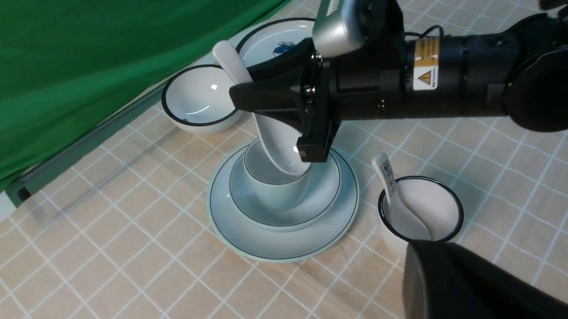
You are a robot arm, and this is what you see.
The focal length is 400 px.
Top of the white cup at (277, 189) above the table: 0.09 meters
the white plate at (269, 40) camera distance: 0.68 meters
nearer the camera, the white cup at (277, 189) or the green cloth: the white cup
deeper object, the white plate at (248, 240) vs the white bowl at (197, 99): the white bowl
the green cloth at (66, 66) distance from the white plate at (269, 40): 0.31 meters
